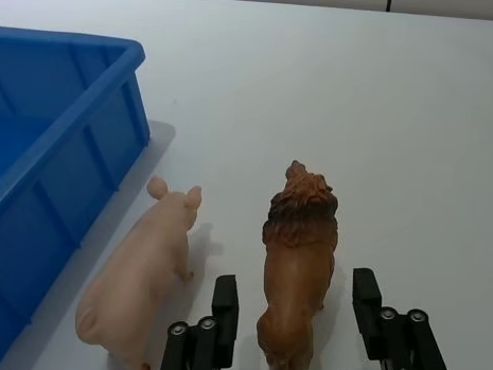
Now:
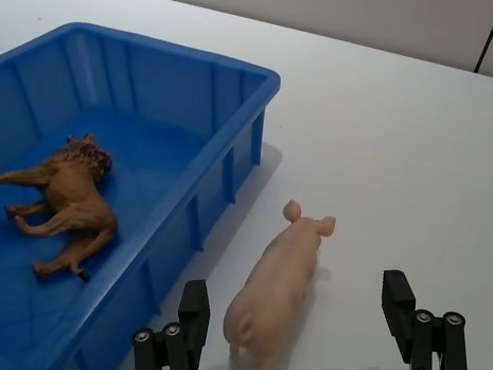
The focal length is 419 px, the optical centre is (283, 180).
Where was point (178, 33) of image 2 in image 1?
[67, 21]
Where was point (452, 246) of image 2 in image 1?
[356, 194]
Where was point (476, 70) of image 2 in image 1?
[388, 9]
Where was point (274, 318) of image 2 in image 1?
[122, 308]
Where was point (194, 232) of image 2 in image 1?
[60, 229]
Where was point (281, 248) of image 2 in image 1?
[139, 230]
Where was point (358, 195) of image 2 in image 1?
[257, 158]
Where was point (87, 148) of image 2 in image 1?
out of view
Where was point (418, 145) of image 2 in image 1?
[323, 96]
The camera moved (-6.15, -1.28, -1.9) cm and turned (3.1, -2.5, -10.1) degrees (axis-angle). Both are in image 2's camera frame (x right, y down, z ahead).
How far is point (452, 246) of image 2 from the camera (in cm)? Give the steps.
Same point in image 1: (356, 194)
Lens distortion: small
Without the rotation = (356, 194) rotated by (-3.1, 2.5, 10.1) degrees = (370, 231)
Disparity in x = 370 - 452 = -82 px
Pixels from centre = 370 - 283 = 87 px
Depth = (focal length * move right - pixels from centre * move ahead) / disparity = (419 * (-6.15) - 87 * (-1.9)) / (-82) = (-2576.85 - (-165.3)) / (-82) = -2411.55 / (-82) = 29.4 cm
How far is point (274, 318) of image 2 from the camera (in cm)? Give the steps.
Same point in image 1: (122, 308)
Lens distortion: small
Without the rotation = (122, 308) rotated by (-3.1, 2.5, 10.1) degrees = (118, 302)
Disparity in x = 118 - 274 = -156 px
Pixels from centre = 118 - 283 = -165 px
Depth = (focal length * move right - pixels from centre * move ahead) / disparity = (419 * (-6.15) - (-165) * (-1.9)) / (-156) = (-2576.85 - 313.5) / (-156) = -2890.35 / (-156) = 18.5 cm
